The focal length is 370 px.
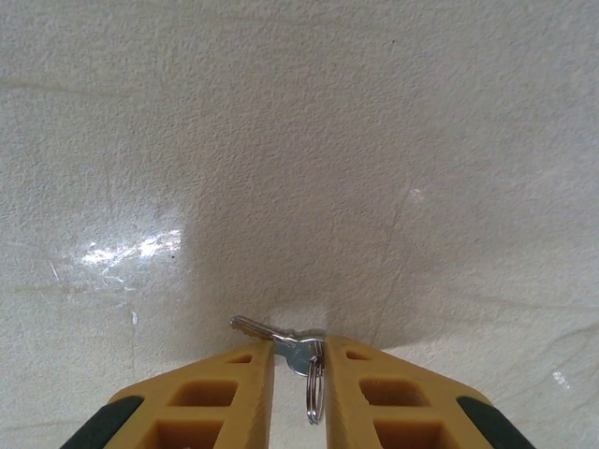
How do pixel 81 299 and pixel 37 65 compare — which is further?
pixel 81 299

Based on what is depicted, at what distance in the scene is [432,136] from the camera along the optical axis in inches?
2.72

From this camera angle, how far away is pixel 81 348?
0.091 m

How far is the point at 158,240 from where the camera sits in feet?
0.254

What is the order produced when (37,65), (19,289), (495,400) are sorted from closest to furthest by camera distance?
1. (37,65)
2. (19,289)
3. (495,400)

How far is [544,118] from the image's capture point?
68mm

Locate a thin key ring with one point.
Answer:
(314, 383)

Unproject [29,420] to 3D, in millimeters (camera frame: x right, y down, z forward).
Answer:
(-76, 56, 104)

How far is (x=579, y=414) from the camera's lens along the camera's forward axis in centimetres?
11.5

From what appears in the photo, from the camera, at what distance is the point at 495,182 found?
0.074 meters

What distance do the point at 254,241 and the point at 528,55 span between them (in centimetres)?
6.1

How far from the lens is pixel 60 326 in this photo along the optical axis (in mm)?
88

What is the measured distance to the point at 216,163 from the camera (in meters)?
0.070

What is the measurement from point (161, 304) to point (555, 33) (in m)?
0.094

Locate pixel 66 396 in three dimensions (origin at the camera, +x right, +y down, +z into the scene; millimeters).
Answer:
(-63, 47, 100)

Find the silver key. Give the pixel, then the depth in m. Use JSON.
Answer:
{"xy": [282, 340], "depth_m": 0.092}

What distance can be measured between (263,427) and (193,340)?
0.093 feet

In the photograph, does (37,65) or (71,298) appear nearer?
(37,65)
